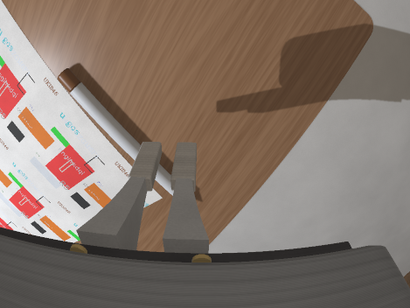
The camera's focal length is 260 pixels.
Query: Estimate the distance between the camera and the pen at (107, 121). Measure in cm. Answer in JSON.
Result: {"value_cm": 15.8}
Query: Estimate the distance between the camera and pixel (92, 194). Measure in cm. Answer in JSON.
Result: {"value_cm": 20.2}
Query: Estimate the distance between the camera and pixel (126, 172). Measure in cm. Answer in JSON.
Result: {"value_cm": 19.0}
